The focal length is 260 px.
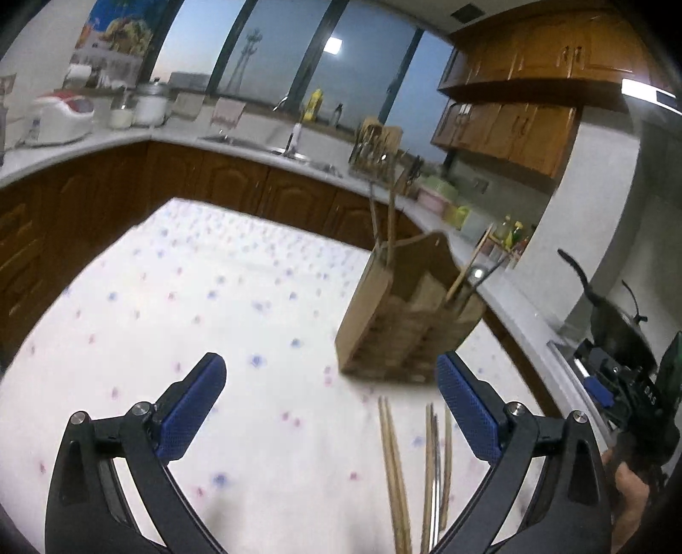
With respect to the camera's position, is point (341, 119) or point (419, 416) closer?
point (419, 416)

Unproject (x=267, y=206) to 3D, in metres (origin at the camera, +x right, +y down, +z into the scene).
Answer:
(-0.310, -0.375, 1.277)

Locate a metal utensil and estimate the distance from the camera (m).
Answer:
(431, 483), 0.197 m

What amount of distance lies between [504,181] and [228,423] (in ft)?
5.71

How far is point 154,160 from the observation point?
1.06m

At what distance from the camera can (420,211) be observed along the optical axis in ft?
4.62

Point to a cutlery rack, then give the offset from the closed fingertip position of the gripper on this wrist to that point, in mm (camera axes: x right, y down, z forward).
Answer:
[375,145], offset (292, -868, 1328)

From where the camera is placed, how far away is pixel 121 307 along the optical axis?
0.24 meters

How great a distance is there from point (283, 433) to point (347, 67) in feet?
7.01

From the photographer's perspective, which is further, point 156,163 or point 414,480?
point 156,163

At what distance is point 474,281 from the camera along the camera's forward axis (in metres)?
0.31

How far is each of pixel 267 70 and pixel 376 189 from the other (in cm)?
123.2

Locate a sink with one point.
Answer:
(255, 145)

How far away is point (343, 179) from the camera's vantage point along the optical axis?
1334mm

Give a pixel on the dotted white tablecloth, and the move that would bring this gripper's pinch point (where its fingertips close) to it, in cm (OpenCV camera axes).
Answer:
(192, 298), offset (-17.6, -1.1, 17.8)

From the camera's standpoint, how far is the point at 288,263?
0.48 m

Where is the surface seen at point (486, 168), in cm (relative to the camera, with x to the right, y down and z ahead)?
(104.7, -74.2, 140.5)

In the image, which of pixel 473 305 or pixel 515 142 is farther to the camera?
pixel 515 142

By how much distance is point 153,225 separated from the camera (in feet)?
1.34

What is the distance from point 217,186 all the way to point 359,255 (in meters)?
0.94

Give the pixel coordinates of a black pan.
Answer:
(614,315)

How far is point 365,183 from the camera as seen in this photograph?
1.52 meters

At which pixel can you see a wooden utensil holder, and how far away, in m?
(409, 311), 0.259 m
